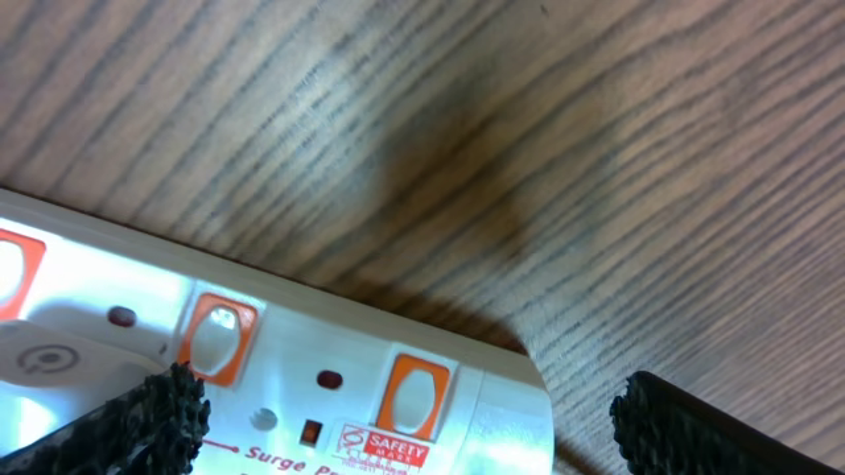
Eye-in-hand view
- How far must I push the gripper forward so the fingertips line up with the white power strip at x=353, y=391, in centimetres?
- About 1.3 cm.
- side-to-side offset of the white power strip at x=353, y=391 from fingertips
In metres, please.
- Left by 0.017 m.
